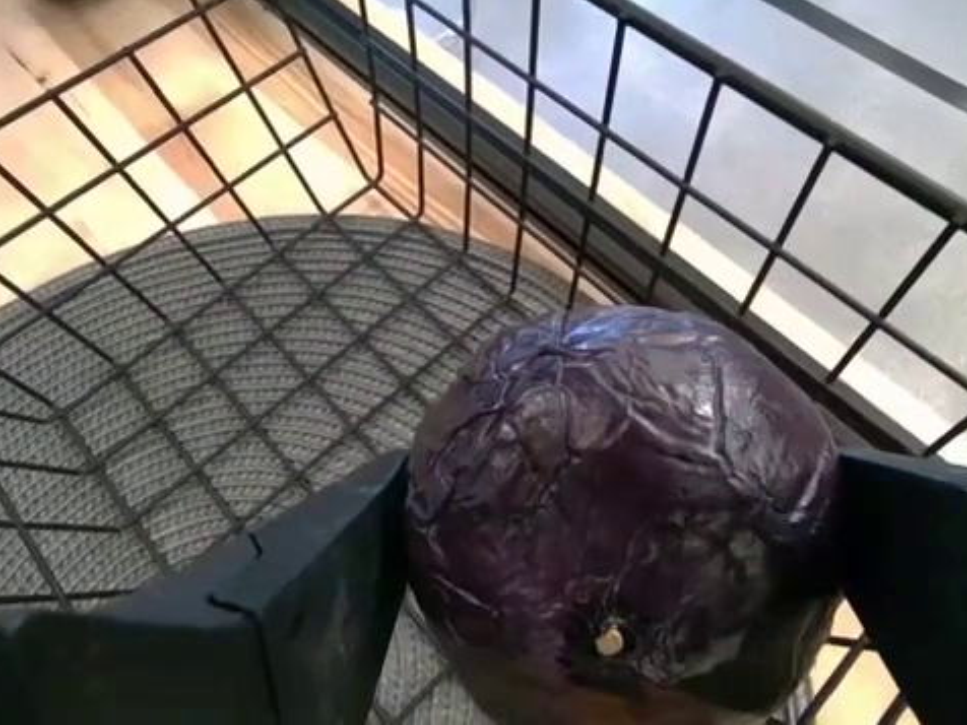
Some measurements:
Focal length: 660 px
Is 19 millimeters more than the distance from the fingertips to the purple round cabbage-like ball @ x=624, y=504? nope
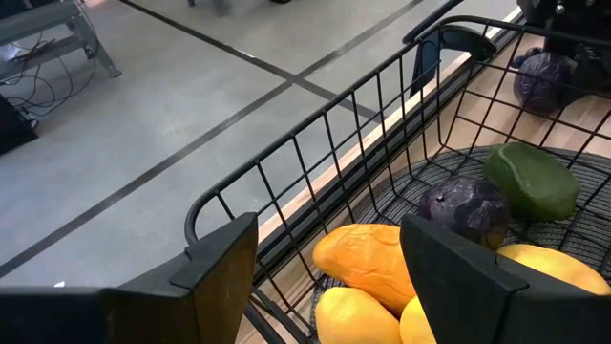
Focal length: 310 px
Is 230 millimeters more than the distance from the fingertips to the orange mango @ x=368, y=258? yep
